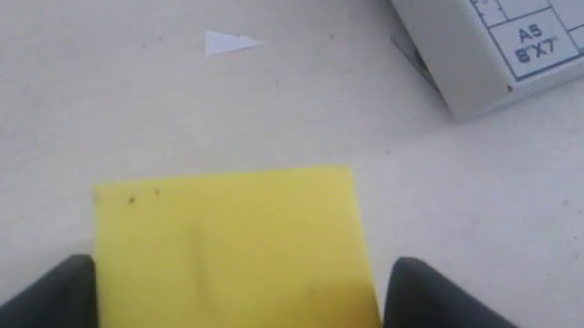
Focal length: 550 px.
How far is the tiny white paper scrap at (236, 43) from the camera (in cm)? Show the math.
Physical size: about 2.1 cm
Opposite edges: (205, 43), (264, 43)
Apparent size = 264 - 205 = 59 px
Distance = focal length * physical size / apparent size = 550 * 2.1 / 59 = 19.6 cm
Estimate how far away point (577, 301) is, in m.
0.186
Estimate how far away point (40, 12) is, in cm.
18.9
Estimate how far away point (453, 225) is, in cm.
18.8
